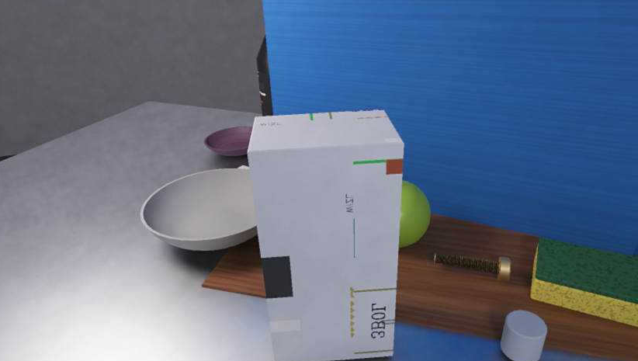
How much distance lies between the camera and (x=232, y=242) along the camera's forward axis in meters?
0.464

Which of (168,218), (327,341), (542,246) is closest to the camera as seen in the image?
(327,341)

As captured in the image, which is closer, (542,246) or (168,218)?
(542,246)

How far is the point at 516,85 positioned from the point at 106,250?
1.613ft

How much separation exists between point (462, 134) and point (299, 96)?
0.213 m

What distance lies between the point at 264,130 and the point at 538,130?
0.304 m

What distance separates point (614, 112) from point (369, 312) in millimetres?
302

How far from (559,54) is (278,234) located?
0.320 meters

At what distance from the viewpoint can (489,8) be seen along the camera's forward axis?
41.9cm

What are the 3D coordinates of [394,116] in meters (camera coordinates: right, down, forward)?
(0.090, -0.076, 0.515)

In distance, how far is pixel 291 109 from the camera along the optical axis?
58.1cm

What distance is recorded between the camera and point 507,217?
504mm

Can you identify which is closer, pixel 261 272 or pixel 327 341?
pixel 327 341

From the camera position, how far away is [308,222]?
0.292 meters

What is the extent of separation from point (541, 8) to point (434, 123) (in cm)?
15.4

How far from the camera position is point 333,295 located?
1.062ft

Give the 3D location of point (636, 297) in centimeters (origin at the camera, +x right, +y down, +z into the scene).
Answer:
(26.7, 9.9, 36.3)

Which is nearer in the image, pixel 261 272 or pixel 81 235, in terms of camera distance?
pixel 261 272

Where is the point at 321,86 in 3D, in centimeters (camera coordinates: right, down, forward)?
(0.3, -11.8, 54.4)

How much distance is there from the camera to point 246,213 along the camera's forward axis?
1.832 ft

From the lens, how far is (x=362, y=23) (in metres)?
0.485

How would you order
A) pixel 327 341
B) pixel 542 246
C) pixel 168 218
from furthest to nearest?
pixel 168 218 → pixel 542 246 → pixel 327 341

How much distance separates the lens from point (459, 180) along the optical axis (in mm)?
512
